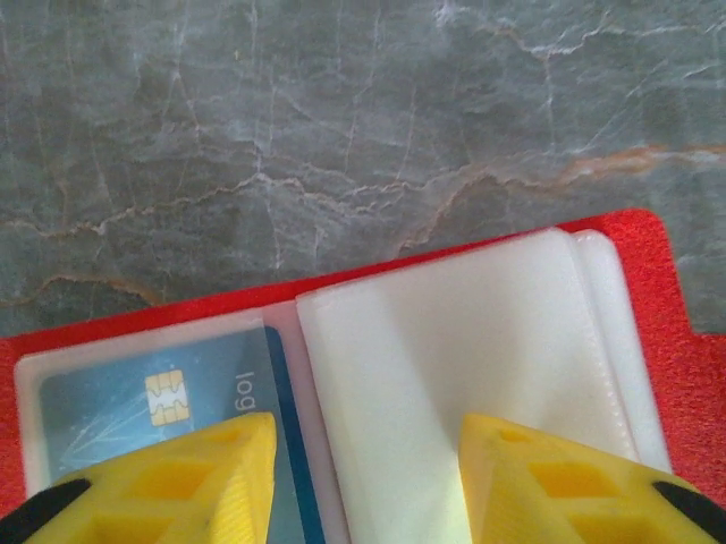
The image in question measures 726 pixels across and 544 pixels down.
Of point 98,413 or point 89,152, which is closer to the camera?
point 98,413

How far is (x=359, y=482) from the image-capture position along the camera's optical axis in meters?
0.10

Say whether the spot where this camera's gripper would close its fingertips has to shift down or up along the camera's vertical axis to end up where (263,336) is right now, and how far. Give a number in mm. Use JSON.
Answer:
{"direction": "up", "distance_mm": 20}

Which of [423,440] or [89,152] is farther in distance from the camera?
[89,152]

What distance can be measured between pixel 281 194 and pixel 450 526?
0.282ft

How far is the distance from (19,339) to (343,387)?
93 mm

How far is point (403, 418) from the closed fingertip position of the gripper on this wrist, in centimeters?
0.8

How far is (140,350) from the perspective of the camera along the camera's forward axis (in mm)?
102

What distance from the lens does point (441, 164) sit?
0.11m

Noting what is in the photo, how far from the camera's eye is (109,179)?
12.4cm

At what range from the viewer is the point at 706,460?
0.09 m

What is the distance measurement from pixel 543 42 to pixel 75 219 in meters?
0.13

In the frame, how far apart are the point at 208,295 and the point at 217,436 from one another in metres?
0.05

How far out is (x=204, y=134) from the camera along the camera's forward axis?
11.9cm

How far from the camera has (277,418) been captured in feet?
0.32

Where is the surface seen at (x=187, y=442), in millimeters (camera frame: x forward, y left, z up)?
(76, 31, -30)

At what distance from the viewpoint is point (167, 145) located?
0.12 meters

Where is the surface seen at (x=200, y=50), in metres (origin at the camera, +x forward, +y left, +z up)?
(0.121, 0.046, 0.060)

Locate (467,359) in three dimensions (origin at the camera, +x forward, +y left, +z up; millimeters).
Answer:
(93, -21, -19)

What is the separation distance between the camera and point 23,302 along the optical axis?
0.418 ft

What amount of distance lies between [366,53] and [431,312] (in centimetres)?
6.8

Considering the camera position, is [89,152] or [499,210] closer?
[499,210]

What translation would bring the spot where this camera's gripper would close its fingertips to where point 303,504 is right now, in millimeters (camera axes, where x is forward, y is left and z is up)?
(3, 14, -17)

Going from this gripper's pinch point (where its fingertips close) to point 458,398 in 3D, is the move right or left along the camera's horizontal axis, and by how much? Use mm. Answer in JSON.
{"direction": "right", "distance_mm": 19}

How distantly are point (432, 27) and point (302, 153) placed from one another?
0.148 ft
